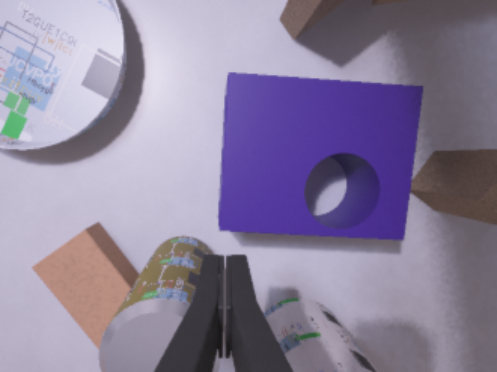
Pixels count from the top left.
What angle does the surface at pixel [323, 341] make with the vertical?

0°

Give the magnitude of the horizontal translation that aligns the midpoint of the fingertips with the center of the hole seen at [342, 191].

3.2 inches

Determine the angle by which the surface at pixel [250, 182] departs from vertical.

90°

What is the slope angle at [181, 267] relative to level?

90°

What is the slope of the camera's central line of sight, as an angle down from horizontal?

83°

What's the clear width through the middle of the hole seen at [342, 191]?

1.9 inches

